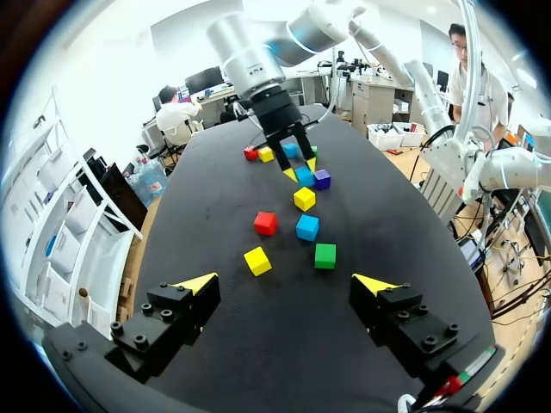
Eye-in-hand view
**Considering the gripper fingers open to 2.1 cm, is the blue cube seen at (308, 224) too wide to fit between them? Return a boolean.**
true

**Relative to the photo, should the green cube seen at (325, 251) be pushed down or up so it arrives at the purple cube seen at (322, 176)?**
up

**what's the camera-frame offset from the blue cube seen at (308, 224) to the red cube seen at (267, 221) (left/right, up/down, forward/back)? Give it in centimeters.**
7.0 to the left; 0.3 up; 1.6 forward

